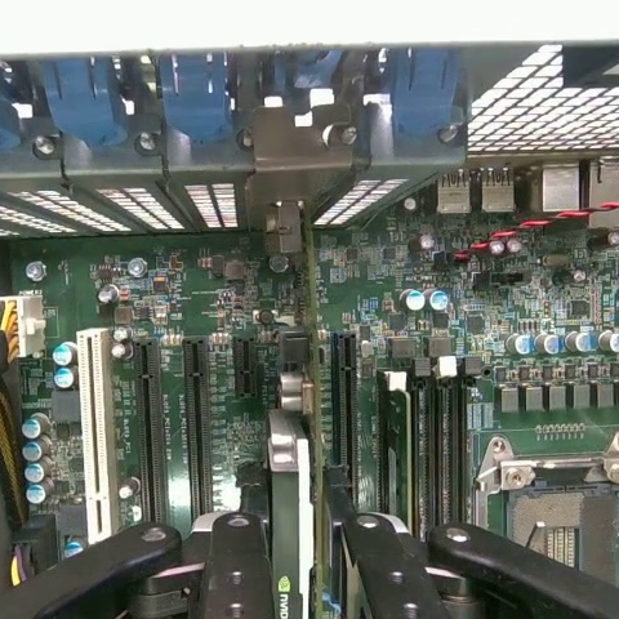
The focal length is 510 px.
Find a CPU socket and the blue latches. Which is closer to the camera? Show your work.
CPU socket: at (561, 511), depth ≈ 22.0 cm
Blue latches: at (194, 97), depth ≈ 8.9 cm
Compare the depths: 8.9 < 22.0
Answer: blue latches
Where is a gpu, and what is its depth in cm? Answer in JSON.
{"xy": [290, 477], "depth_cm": 14.3}
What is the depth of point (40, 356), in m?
0.210
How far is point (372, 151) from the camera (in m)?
0.104
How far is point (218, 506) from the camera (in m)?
0.217
